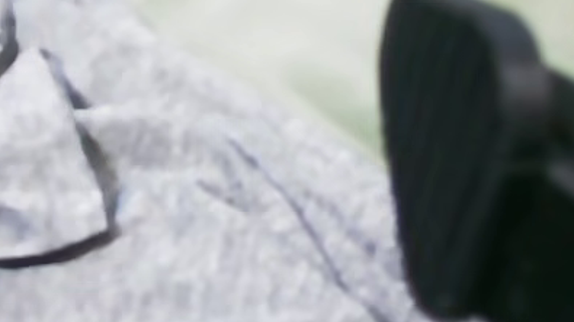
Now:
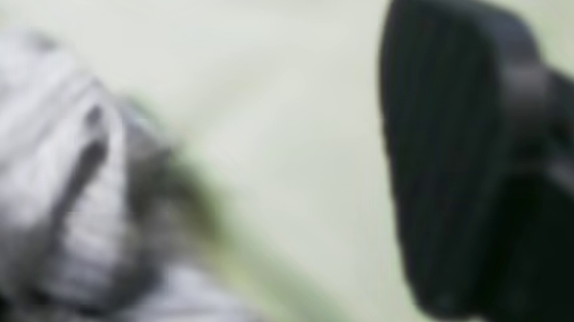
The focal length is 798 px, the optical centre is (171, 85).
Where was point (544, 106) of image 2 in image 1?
on the gripper
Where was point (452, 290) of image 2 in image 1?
on the gripper
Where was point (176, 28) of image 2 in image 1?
out of view
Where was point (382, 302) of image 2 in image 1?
out of view
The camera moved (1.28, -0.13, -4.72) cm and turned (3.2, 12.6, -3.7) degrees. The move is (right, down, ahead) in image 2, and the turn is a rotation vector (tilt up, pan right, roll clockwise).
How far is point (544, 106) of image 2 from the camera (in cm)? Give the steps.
Match in image 1: it moves with the camera, so can't triangulate
Estimated depth ~ 7.5 cm
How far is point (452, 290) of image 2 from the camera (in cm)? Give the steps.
Match in image 1: it moves with the camera, so can't triangulate
Estimated depth ~ 8.5 cm
